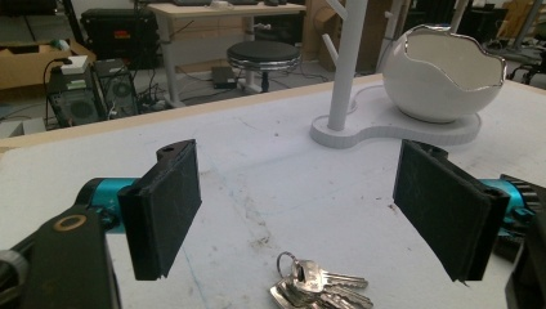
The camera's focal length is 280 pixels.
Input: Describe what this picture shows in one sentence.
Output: Two black gripper jaws are held over a white tabletop with a bunch of keys, a white stand and a wavy-rimmed bowl, with a cluttered workspace behind.
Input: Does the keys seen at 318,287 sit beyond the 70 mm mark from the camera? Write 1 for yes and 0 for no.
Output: 1
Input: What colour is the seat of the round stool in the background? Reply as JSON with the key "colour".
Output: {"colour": "black"}
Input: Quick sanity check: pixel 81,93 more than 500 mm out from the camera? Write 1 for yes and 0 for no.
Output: 1
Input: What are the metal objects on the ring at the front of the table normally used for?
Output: Opening locks
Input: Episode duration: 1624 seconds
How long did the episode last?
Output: 1624 seconds
